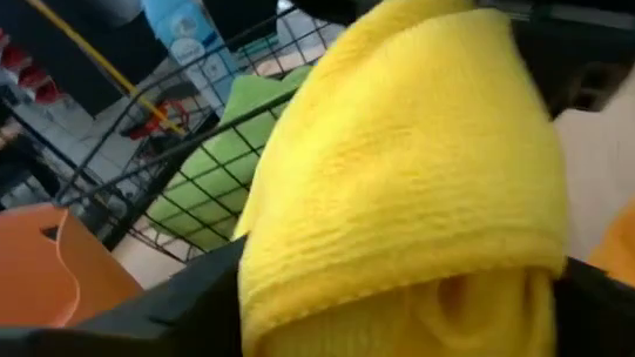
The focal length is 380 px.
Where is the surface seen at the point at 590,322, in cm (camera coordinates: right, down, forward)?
(4.9, 2.6, 6.4)

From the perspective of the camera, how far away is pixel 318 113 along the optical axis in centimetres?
8.6

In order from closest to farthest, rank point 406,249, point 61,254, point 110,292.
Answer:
point 406,249, point 61,254, point 110,292

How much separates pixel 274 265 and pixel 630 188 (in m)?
0.254

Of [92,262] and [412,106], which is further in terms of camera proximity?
[92,262]

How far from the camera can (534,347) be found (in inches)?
2.65

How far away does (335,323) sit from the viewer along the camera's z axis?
6.9cm

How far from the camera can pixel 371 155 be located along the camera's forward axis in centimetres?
7.2

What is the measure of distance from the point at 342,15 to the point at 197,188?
8.04 inches

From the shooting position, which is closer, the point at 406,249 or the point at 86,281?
the point at 406,249

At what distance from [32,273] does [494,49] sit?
0.452m

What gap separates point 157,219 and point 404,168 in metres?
0.314

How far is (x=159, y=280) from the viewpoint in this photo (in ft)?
1.293

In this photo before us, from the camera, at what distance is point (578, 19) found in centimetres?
9.6

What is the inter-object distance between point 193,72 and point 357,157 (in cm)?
45.5

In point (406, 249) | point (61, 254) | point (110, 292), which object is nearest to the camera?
point (406, 249)

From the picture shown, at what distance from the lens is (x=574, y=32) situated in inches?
3.68

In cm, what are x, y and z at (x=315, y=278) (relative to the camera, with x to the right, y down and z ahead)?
(0.0, 1.7, 6.5)

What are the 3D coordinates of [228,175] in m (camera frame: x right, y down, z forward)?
(-0.070, -0.002, 0.307)

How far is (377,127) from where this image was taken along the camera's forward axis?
7.4 cm

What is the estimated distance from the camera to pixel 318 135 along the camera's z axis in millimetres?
81

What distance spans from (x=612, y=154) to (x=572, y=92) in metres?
0.195

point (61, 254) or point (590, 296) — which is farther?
point (61, 254)
